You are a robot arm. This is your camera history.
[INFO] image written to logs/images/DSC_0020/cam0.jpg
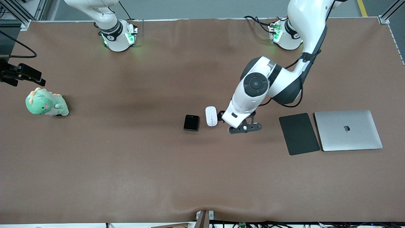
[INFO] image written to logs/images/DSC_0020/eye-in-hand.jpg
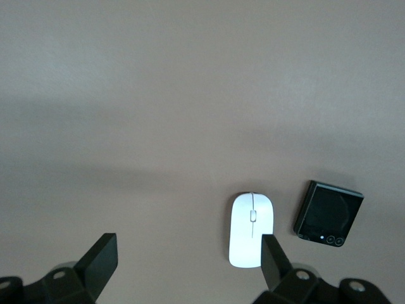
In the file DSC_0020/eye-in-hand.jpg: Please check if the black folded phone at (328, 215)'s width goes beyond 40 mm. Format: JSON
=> {"answer": true}
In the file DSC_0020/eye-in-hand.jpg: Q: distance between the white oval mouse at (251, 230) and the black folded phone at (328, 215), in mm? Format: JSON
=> {"answer_mm": 114}
